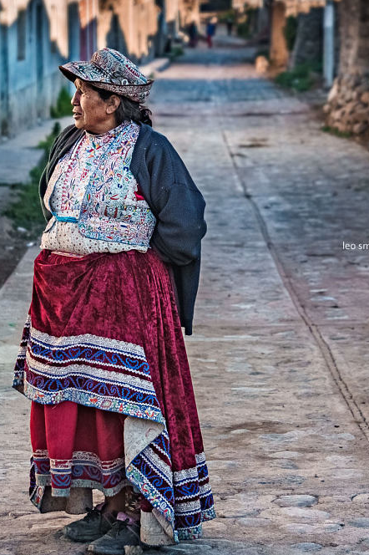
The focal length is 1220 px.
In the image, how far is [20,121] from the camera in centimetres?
1947

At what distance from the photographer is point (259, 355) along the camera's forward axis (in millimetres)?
7118

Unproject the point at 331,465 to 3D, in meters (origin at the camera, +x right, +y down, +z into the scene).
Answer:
(0.60, 0.78, 5.07)

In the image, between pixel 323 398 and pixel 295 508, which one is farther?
pixel 323 398

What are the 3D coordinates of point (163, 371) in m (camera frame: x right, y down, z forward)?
(-0.07, 0.30, 3.97)

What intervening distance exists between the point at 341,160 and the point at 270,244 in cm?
592

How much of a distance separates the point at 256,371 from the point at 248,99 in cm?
2115

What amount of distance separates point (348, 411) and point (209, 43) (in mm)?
52251

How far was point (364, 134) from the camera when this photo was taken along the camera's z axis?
19.1m

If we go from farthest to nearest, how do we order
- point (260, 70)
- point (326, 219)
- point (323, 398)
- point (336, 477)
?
point (260, 70)
point (326, 219)
point (323, 398)
point (336, 477)

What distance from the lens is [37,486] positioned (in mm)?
4064

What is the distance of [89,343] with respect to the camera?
3.92 m

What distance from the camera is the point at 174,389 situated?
3983mm

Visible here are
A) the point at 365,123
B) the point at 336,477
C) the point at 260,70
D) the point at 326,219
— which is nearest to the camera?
the point at 336,477

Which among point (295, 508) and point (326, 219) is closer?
point (295, 508)

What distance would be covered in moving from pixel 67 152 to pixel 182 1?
65083mm

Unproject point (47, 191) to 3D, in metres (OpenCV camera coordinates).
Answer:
(-0.46, -0.29, 4.11)

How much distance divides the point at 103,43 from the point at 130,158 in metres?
30.3

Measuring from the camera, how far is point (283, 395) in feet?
20.5

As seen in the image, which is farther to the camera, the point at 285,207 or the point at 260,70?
the point at 260,70

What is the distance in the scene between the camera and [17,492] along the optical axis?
4.62 metres

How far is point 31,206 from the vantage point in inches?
475

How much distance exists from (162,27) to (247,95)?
23.6 m
